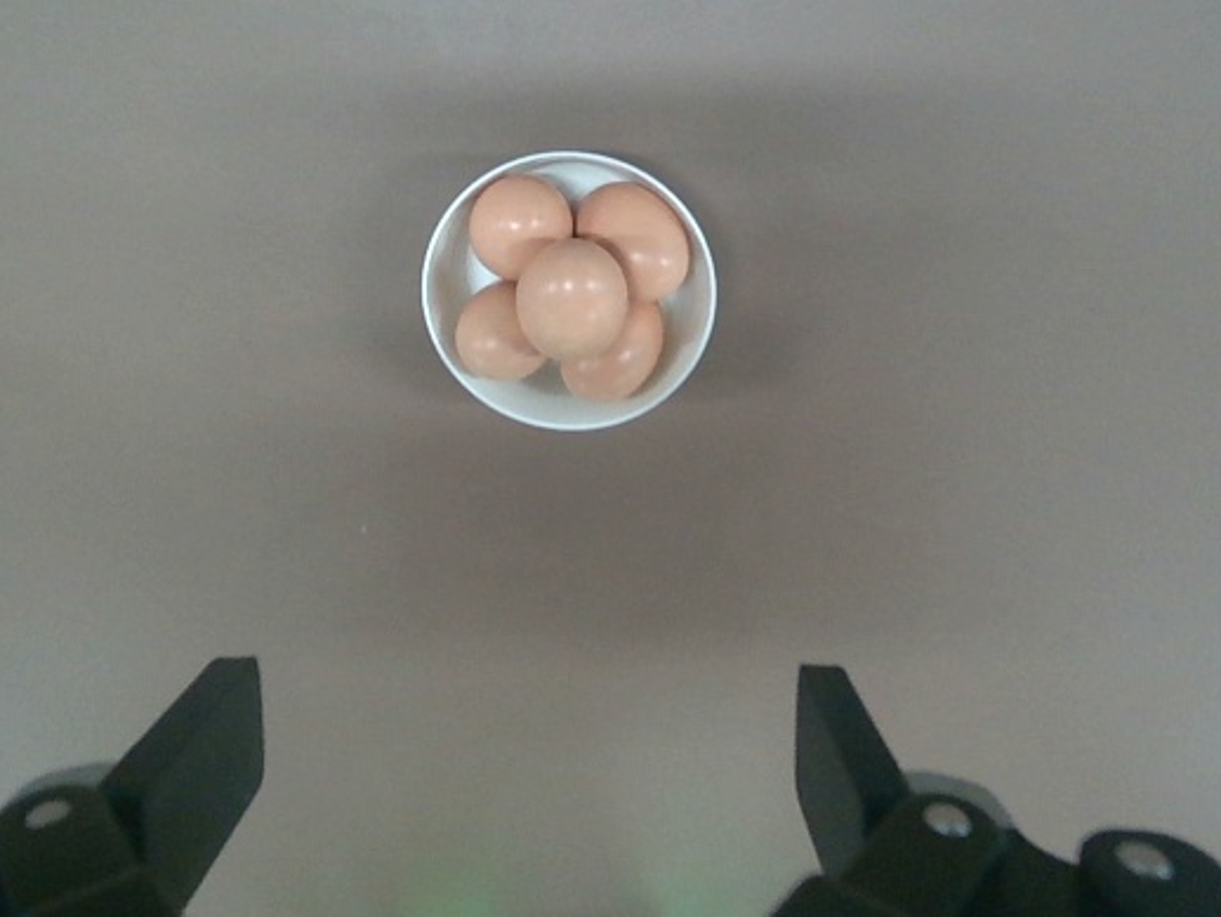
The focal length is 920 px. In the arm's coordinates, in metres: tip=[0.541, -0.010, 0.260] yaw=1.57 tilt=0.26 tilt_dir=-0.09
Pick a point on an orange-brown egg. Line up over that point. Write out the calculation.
Orange-brown egg: at (493, 350)
Spot straight below the gripper: (575, 317)
Gap right in the picture ≈ -0.034 m
Gap up in the picture ≈ -0.018 m
Picture right, in the arm's axes = (cos(yaw), sin(yaw)) = (cos(1.57), sin(1.57)) = (0.001, 1.000)
Picture up, in the arm's axes = (-sin(yaw), cos(yaw)) = (-1.000, 0.001)
Move = gap right · picture right + gap up · picture up = -0.034 · (0.001, 1.000) + (-0.018) · (-1.000, 0.001) = (0.018, -0.034) m
Target = tip + move = (0.541, -0.010) + (0.018, -0.034) = (0.559, -0.044) m
Distance to move = √(0.018² + (-0.034)²) = 0.038 m
Already lined up (within 0.02 m)? 0.038 ≥ 0.02, so no
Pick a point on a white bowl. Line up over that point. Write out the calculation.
White bowl: at (540, 404)
Spot straight below the gripper: (575, 317)
Gap right in the picture ≈ -0.018 m
Gap up in the picture ≈ -0.053 m
Picture right, in the arm's axes = (cos(yaw), sin(yaw)) = (cos(1.57), sin(1.57)) = (0.001, 1.000)
Picture up, in the arm's axes = (-sin(yaw), cos(yaw)) = (-1.000, 0.001)
Move = gap right · picture right + gap up · picture up = -0.018 · (0.001, 1.000) + (-0.053) · (-1.000, 0.001) = (0.053, -0.018) m
Target = tip + move = (0.541, -0.010) + (0.053, -0.018) = (0.594, -0.028) m
Distance to move = √(0.053² + (-0.018)²) = 0.056 m
Already lined up (within 0.02 m)? 0.056 ≥ 0.02, so no
